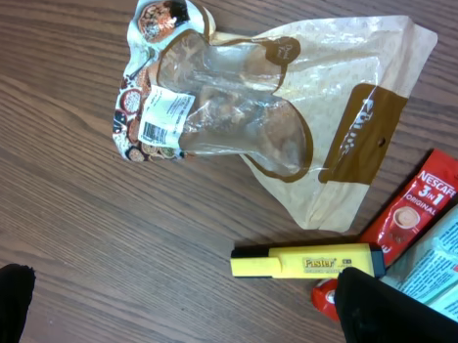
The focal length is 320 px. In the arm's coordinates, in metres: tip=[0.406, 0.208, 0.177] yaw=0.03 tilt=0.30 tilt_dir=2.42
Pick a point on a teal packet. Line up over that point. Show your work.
Teal packet: pixel (445, 273)
Spot straight below the gripper: (233, 160)
Offset right in the image ~ 0.154 m
Offset up in the image ~ -0.068 m
Image right, in the arm's axes = (cos(yaw), sin(yaw)) = (cos(0.03), sin(0.03)) = (1.000, 0.030)
Image up, in the arm's axes = (-sin(yaw), cos(yaw)) = (-0.030, 1.000)
Move = offset right * image right + offset up * image up = 0.154 * (1.000, 0.030) + (-0.068) * (-0.030, 1.000) = (0.156, -0.063) m
Goal = tip + move = (0.406, 0.208) + (0.156, -0.063) = (0.562, 0.145) m
Length of the move = sqrt(0.156**2 + (-0.063)**2) = 0.168 m
Lined up already (within 0.02 m)? 0.168 >= 0.02, so no
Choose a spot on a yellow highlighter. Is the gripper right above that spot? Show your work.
Yellow highlighter: pixel (319, 261)
Spot straight below the gripper: (233, 160)
Offset right in the image ~ 0.071 m
Offset up in the image ~ -0.071 m
Image right, in the arm's axes = (cos(yaw), sin(yaw)) = (cos(0.03), sin(0.03)) = (1.000, 0.030)
Image up, in the arm's axes = (-sin(yaw), cos(yaw)) = (-0.030, 1.000)
Move = offset right * image right + offset up * image up = 0.071 * (1.000, 0.030) + (-0.071) * (-0.030, 1.000) = (0.073, -0.069) m
Goal = tip + move = (0.406, 0.208) + (0.073, -0.069) = (0.479, 0.139) m
Length of the move = sqrt(0.073**2 + (-0.069)**2) = 0.100 m
Lined up (within 0.02 m)? 0.100 >= 0.02, so no
